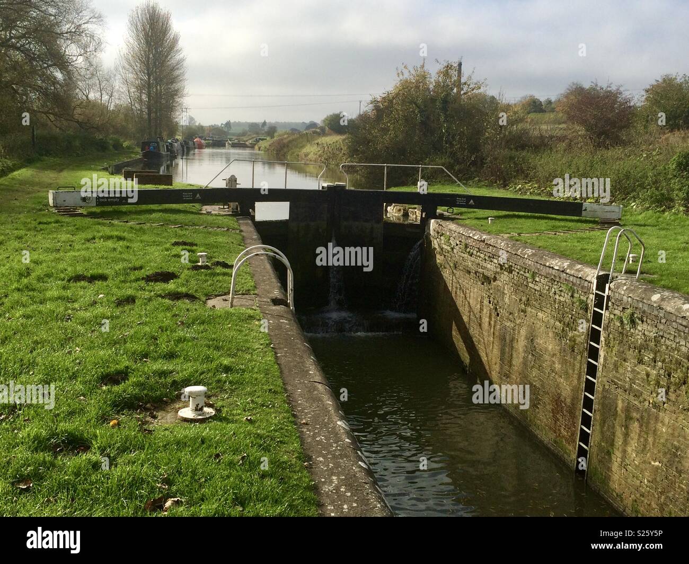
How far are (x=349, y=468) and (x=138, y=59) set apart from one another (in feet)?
202

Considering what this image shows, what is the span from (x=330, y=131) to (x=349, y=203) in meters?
48.9

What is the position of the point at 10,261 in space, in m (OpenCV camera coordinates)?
(-4.90, -0.31, 9.16)

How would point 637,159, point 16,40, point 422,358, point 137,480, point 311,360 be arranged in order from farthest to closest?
point 16,40 → point 637,159 → point 422,358 → point 311,360 → point 137,480

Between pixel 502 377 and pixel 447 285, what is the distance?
11.1 feet

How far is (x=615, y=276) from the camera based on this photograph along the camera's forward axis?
7887mm

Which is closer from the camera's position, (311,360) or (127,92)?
(311,360)

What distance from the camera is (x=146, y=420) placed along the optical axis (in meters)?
4.69

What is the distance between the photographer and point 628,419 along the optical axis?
7199 millimetres

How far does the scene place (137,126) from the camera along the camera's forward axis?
195 feet

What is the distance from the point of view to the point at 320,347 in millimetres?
13508

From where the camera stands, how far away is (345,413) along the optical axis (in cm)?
985

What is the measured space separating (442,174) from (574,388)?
19.1m

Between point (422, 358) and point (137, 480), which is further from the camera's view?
point (422, 358)

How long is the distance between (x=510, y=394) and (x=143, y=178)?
47.4ft

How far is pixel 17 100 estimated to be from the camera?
2308 cm

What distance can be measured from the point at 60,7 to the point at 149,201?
1400cm

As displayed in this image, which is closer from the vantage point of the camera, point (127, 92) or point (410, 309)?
point (410, 309)

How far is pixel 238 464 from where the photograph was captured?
409cm

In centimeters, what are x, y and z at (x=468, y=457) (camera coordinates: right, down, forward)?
(176, 248, 883)

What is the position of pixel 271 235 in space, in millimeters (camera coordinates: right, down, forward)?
(-1956, -1250, 16625)

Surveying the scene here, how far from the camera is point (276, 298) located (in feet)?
28.0

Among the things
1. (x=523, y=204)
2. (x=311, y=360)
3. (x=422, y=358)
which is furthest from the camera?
(x=523, y=204)
